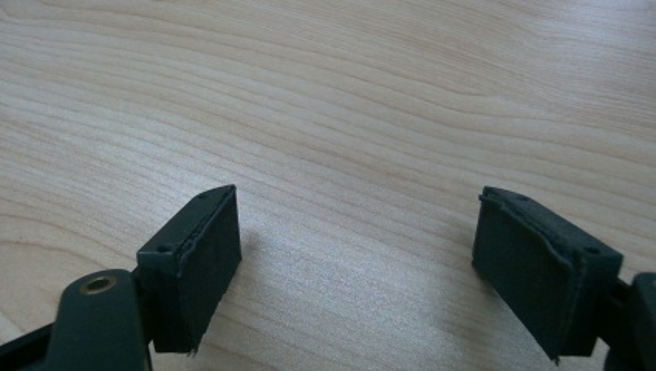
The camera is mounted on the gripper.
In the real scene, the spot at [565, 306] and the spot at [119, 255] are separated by 4.6 inches, point to point.
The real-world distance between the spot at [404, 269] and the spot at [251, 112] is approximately 3.2 inches.
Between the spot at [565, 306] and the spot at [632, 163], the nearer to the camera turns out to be the spot at [565, 306].
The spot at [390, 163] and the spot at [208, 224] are 2.8 inches apart.
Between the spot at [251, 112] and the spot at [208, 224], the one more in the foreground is the spot at [208, 224].
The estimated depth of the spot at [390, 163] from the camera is 4.7 inches.
